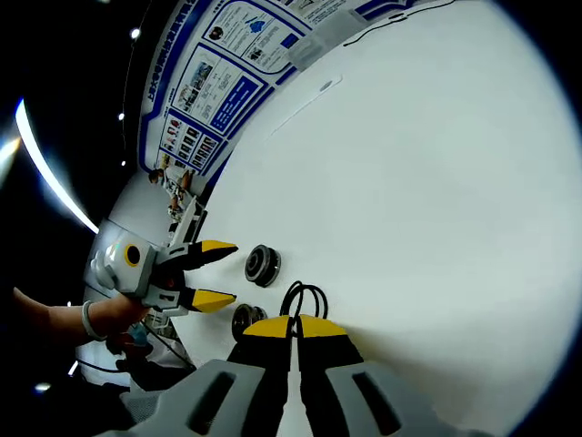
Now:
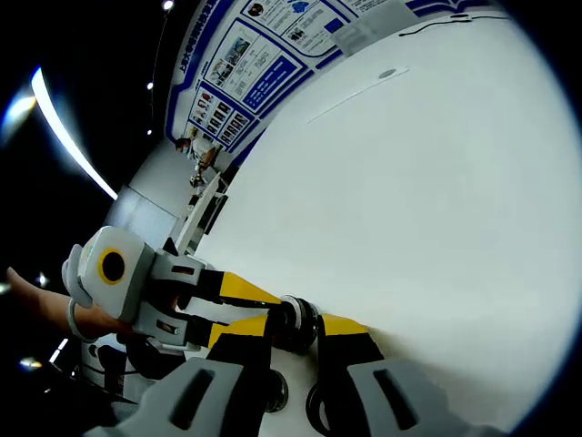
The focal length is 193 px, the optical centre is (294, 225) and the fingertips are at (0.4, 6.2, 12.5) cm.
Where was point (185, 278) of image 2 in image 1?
[179, 253]
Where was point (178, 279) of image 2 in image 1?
[175, 256]
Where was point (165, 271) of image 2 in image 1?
[165, 256]
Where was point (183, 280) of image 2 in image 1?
[178, 255]
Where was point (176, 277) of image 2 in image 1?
[173, 255]
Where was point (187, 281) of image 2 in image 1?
[181, 254]
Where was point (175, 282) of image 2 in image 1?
[172, 260]
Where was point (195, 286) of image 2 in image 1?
[186, 254]
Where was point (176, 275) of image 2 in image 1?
[173, 255]
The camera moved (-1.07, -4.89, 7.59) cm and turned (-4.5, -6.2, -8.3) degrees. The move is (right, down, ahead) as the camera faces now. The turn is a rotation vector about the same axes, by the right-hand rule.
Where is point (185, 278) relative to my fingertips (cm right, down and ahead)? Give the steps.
Same point in image 1: (179, 253)
Lens distortion: too large to triangulate
Depth ≈ 13.6 cm
Right of the camera ≈ -9.0 cm
Down from the camera ≈ 4.3 cm
Offset = (right, down, depth) − fingertips = (-9.0, 4.3, 13.6) − (0.4, 6.2, 12.5) = (-9.4, -1.9, 1.1) cm
Would the fingertips close on that exact spot? no
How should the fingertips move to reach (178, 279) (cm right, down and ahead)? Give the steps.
Same point in image 1: (175, 256)
Lens distortion: too large to triangulate
Depth ≈ 13.4 cm
Right of the camera ≈ -9.6 cm
Down from the camera ≈ 4.5 cm
Offset = (right, down, depth) − fingertips = (-9.6, 4.5, 13.4) − (0.4, 6.2, 12.5) = (-10.0, -1.7, 0.9) cm
Would the fingertips close on that exact spot? no
